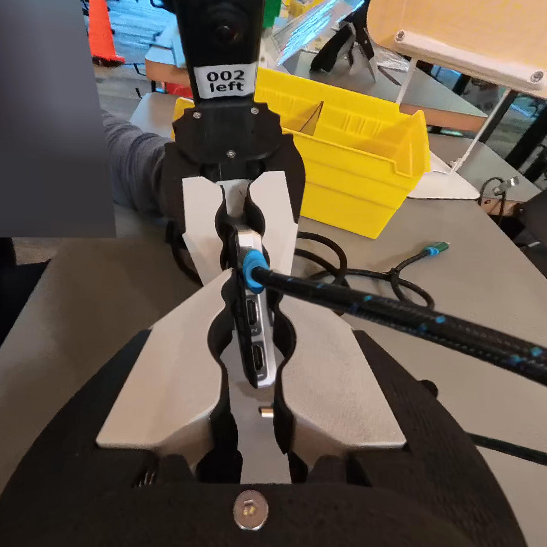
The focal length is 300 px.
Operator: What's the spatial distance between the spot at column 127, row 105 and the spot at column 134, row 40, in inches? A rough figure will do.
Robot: 79
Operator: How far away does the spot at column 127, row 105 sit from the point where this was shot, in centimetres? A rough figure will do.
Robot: 241
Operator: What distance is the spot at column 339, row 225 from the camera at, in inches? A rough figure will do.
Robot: 16
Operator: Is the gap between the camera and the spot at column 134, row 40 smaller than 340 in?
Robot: yes
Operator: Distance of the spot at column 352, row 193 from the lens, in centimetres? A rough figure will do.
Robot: 37
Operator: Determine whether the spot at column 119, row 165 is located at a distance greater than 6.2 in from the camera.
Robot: yes
